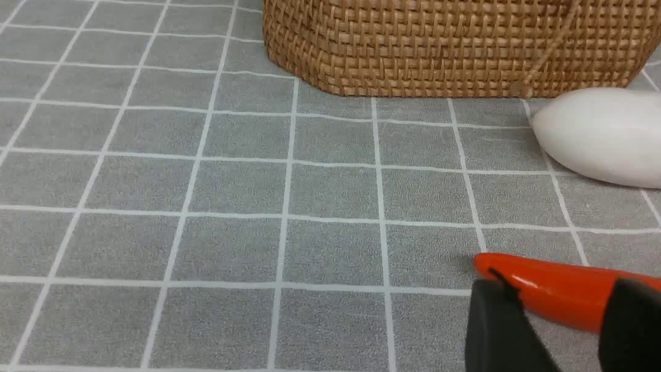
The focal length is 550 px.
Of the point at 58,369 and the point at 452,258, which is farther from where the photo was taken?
the point at 452,258

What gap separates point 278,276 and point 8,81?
0.696 ft

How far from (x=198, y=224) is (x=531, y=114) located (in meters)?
0.216

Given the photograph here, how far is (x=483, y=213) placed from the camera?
11.08 inches

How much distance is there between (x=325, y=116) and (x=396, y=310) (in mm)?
136

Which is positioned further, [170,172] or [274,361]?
[170,172]

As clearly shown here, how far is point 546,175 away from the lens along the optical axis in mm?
307

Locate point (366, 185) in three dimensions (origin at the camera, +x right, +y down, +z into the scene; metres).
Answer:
(0.019, 0.000, 0.290)

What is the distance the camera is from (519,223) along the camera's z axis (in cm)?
27.9

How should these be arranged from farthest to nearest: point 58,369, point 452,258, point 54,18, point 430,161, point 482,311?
point 54,18
point 430,161
point 452,258
point 58,369
point 482,311

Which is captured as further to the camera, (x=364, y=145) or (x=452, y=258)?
(x=364, y=145)

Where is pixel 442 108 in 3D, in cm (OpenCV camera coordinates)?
(7.0, -4.8, 34.3)

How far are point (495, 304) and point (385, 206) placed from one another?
0.181m

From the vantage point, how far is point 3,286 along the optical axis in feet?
0.760

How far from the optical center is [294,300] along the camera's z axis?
0.775ft

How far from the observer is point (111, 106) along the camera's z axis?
321 mm

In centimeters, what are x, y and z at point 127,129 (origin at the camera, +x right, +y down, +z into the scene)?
(-11.1, -3.1, 30.7)

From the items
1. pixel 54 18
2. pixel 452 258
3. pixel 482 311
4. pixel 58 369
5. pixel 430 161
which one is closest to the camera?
pixel 482 311

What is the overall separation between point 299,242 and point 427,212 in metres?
0.068

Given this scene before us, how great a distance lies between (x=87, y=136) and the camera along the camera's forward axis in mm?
301

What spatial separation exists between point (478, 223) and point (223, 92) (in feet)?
0.560

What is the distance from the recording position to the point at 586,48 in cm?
33.2

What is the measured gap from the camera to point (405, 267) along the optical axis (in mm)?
253
